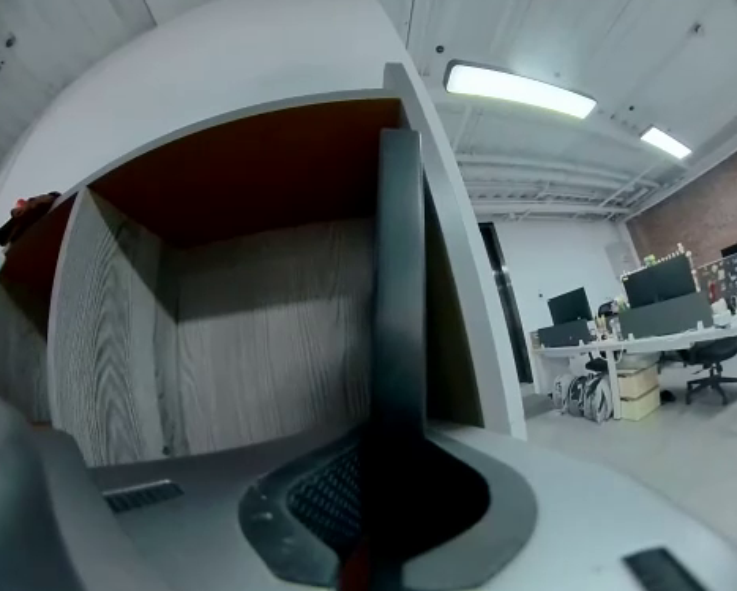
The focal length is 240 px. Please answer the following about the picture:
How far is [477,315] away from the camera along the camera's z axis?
3.53 inches

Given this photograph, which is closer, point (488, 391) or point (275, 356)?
point (488, 391)

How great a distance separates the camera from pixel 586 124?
63.48 inches

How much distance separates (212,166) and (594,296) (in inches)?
184.10

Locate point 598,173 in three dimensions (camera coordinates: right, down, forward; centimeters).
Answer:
(316.5, -176.0, 225.0)

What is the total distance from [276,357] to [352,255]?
124 mm

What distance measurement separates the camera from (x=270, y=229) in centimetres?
24.7

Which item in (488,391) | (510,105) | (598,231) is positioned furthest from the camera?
(598,231)

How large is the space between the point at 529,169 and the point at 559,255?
1.654 m

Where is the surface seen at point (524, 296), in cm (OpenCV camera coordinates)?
(228.0, 0.2, 306.8)

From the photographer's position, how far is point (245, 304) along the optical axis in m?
0.229

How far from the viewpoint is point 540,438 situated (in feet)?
5.694

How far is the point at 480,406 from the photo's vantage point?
0.081 metres

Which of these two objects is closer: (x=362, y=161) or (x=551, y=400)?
(x=362, y=161)

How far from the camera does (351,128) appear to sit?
0.466ft

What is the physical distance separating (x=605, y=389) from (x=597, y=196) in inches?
122.43

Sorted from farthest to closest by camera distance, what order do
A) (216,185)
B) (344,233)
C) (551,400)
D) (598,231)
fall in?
(598,231)
(551,400)
(344,233)
(216,185)

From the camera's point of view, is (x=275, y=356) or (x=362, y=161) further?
(x=275, y=356)

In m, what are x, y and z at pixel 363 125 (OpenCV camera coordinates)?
(-0.005, -0.113, 0.140)

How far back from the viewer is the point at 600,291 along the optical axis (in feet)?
9.589

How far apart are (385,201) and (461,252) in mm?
38

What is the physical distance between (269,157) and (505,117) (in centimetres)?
258.0

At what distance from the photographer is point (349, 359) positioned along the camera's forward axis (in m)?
0.215
